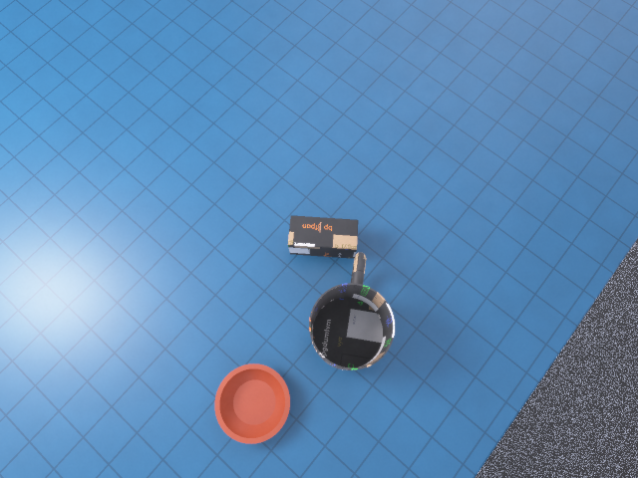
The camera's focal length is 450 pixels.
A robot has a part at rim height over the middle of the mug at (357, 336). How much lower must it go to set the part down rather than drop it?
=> approx. 0.062 meters
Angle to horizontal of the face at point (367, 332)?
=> approx. 0 deg
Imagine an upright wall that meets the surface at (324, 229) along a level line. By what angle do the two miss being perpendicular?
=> approx. 0 deg
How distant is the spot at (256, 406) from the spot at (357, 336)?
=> approx. 0.114 meters
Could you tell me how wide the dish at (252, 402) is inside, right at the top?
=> approx. 0.059 meters
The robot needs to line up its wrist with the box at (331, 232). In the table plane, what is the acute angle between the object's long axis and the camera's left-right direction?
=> approx. 4 deg
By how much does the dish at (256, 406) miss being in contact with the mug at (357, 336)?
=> approx. 0.039 meters
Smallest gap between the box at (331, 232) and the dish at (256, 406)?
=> approx. 0.111 meters
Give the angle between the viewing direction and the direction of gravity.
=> approx. 17 deg
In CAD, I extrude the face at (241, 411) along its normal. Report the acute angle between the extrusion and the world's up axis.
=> approx. 1 deg
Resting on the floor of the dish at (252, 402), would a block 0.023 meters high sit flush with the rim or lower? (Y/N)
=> N
